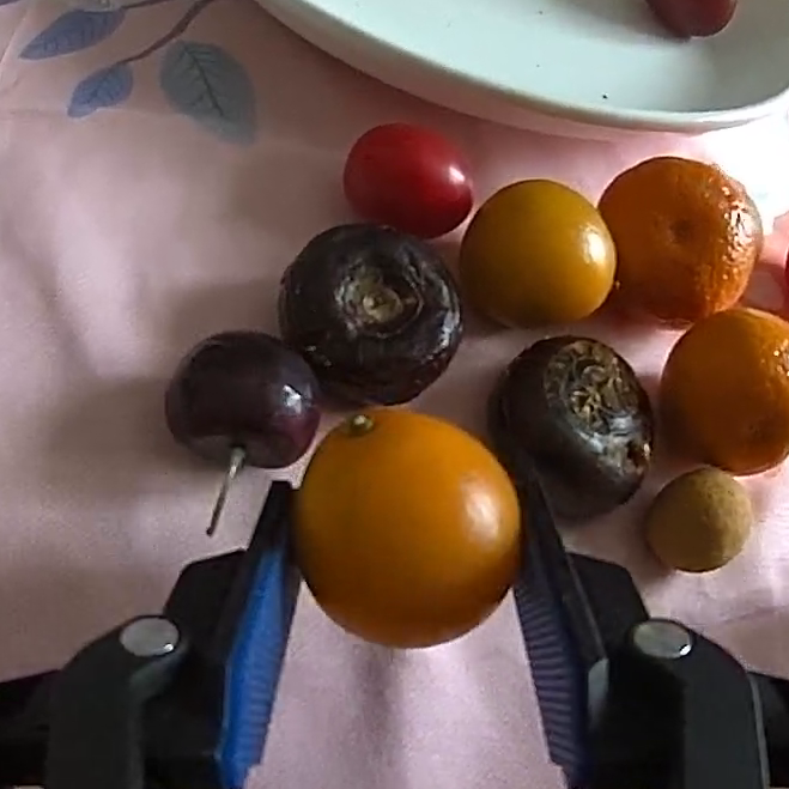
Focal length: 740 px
Measured side to side, is the round orange fruit larger than 2.3 inches? Return JSON.
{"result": false}

Find which of the white oval plate and the longan lies farther from the camera. Return JSON.
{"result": "white oval plate"}

How far apart, point to point, are the cherry @ (243, 398) and the longan @ (696, 517) in inches? Return JSON.
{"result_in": 3.9}

